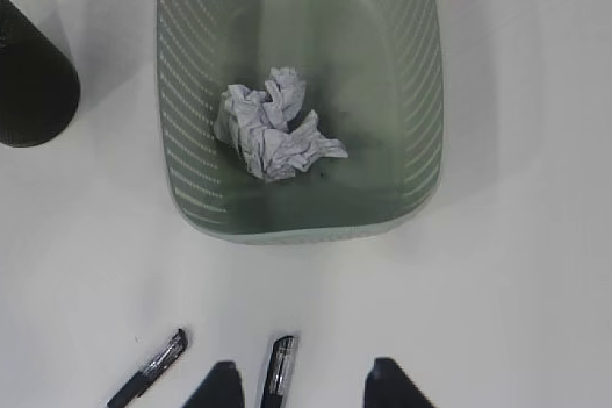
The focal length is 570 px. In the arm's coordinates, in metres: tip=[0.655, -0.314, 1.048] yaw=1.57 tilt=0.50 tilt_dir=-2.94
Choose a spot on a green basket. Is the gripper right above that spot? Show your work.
Green basket: pixel (365, 55)
Spot straight below the gripper: (333, 318)
Offset right in the picture: about 0.023 m
Offset up in the picture: about 0.182 m
Picture right, in the arm's axes = (cos(yaw), sin(yaw)) = (cos(1.57), sin(1.57)) = (0.001, 1.000)
Picture up, in the arm's axes = (-sin(yaw), cos(yaw)) = (-1.000, 0.001)
Move = offset right * picture right + offset up * picture up = 0.023 * (0.001, 1.000) + 0.182 * (-1.000, 0.001) = (-0.182, 0.023) m
Goal = tip + move = (0.655, -0.314) + (-0.182, 0.023) = (0.473, -0.291) m
Distance to move = sqrt((-0.182)^2 + 0.023^2) = 0.183 m
Lined up (within 0.02 m)? 0.183 >= 0.02, so no
